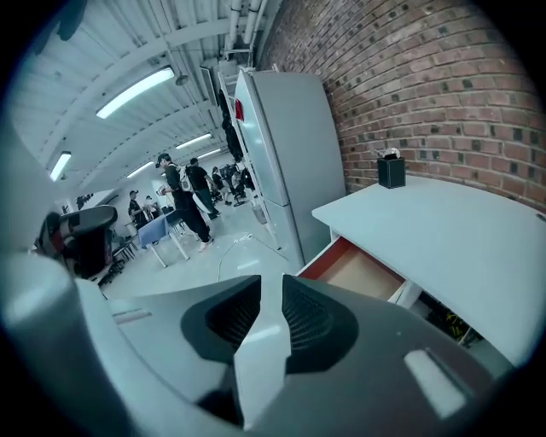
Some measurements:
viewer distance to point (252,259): 147 cm
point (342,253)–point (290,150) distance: 60 cm
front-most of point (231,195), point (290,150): point (290,150)
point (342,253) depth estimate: 50 cm
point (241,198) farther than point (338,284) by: 438 cm
